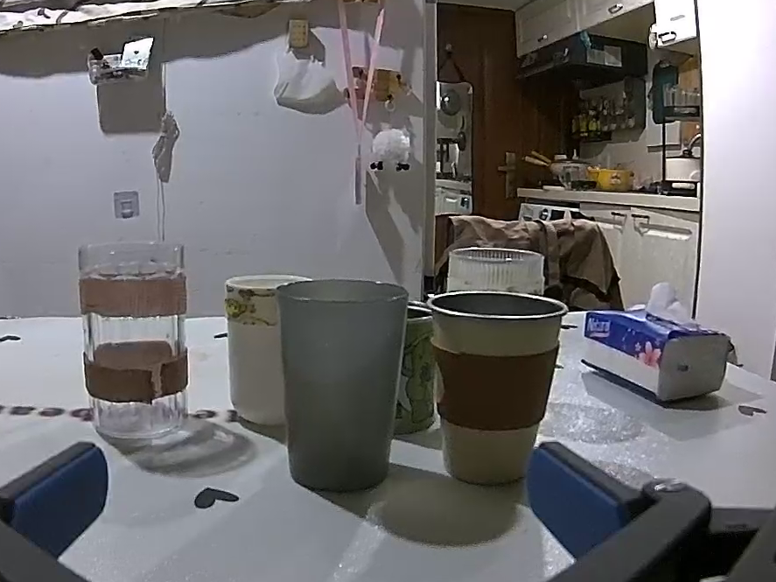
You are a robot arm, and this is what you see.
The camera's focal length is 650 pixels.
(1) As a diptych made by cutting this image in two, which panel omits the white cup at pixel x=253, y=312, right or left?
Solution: Right.
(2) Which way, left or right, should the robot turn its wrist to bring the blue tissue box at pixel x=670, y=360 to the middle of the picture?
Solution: Right.
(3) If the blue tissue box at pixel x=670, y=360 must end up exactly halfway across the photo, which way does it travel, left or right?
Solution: Left.
